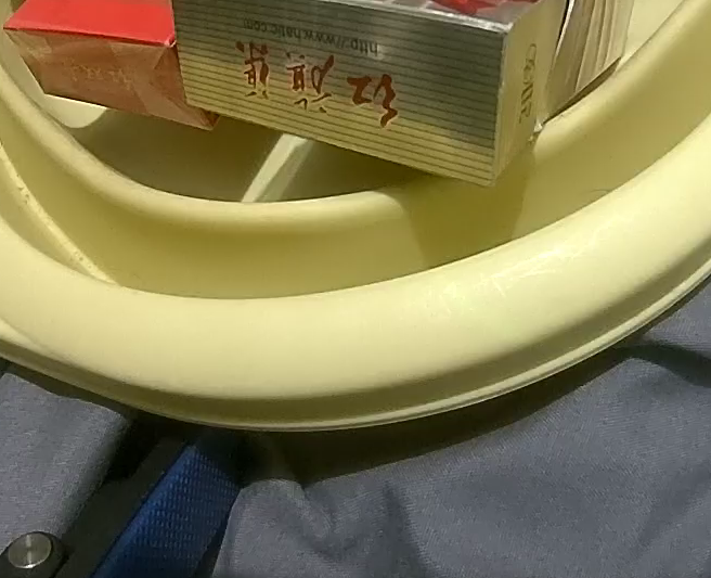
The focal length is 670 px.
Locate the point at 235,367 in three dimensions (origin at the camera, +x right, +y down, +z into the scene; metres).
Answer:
(-0.015, 0.010, 0.083)

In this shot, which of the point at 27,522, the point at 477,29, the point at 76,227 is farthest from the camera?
the point at 76,227

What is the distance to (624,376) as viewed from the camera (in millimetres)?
107

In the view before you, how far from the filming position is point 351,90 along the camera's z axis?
89 mm

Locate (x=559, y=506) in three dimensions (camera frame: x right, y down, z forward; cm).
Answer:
(2.9, 3.3, 9.6)

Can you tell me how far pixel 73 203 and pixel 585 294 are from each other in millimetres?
99

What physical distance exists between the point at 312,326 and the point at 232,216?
32 millimetres

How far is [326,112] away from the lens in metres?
0.094

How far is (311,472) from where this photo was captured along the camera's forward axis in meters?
0.113

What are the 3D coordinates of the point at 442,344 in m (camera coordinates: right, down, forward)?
(0.010, 0.006, 0.078)

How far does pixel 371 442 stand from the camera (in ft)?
0.371

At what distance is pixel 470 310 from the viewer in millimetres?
79

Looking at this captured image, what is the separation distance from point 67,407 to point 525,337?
0.079 meters

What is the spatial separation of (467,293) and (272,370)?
25mm

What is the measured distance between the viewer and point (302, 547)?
10.1 centimetres

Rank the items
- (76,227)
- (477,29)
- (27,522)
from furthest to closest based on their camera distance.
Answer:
(76,227), (27,522), (477,29)

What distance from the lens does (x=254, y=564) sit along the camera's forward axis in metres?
0.100

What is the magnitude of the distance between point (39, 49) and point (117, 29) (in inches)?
1.01

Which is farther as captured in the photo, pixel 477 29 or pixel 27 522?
pixel 27 522

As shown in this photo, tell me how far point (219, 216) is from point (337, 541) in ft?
0.173

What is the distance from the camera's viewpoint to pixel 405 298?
80 mm

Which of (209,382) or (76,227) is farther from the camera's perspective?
(76,227)
